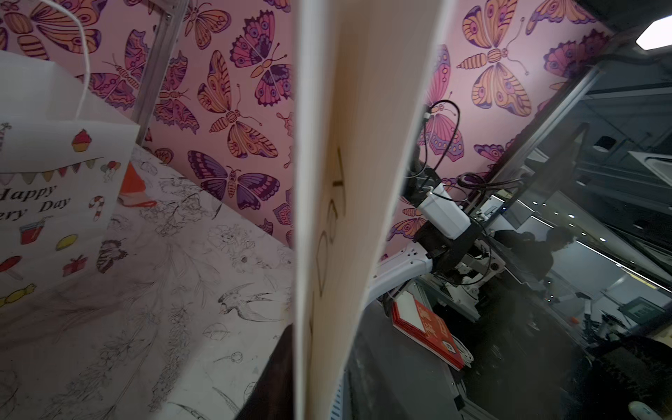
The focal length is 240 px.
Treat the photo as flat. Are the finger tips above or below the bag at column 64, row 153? below
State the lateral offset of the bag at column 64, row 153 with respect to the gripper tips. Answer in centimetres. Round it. 29 centimetres to the left
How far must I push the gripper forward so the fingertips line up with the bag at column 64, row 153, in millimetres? approximately 198 millimetres
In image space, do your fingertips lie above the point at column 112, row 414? yes
